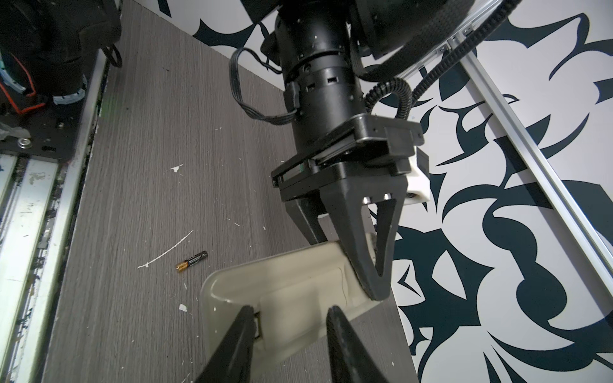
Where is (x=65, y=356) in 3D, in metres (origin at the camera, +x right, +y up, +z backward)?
(-0.216, -0.146, -0.204)

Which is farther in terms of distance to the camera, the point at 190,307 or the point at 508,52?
the point at 508,52

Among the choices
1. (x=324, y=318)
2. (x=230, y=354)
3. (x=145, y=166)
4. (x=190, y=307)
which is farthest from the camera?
(x=145, y=166)

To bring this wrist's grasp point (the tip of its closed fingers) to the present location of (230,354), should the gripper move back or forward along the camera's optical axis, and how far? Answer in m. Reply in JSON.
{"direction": "back", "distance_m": 0.033}

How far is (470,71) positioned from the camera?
58.6cm

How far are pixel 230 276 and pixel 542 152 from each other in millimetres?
711

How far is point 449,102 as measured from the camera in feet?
2.079

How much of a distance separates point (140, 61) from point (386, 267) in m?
0.477

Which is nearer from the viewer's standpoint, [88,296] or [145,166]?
[88,296]

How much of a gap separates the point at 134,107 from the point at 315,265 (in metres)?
0.374

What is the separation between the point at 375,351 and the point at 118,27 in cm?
69.4

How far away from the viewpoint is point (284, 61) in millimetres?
165

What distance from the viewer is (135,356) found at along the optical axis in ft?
0.774

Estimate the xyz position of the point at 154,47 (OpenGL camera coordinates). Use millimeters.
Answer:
(-257, 258, -404)

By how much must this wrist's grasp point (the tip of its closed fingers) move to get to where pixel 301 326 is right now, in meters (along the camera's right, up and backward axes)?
(0.006, -0.014, -0.018)

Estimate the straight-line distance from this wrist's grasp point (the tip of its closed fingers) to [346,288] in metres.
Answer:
0.051

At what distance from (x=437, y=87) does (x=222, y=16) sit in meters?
0.641

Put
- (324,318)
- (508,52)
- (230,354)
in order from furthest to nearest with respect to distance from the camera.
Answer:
1. (508,52)
2. (324,318)
3. (230,354)

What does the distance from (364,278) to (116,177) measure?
32.6cm

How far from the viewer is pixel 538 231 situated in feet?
1.573

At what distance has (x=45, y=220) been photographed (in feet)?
0.753

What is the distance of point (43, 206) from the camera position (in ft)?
0.758

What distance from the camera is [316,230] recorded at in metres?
0.162

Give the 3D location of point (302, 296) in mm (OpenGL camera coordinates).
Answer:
(6, -52, -116)

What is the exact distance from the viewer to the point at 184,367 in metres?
0.260

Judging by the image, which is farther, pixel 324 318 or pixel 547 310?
pixel 547 310

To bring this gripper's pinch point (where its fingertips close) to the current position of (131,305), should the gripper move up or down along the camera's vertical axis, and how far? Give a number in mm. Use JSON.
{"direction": "down", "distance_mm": 71}
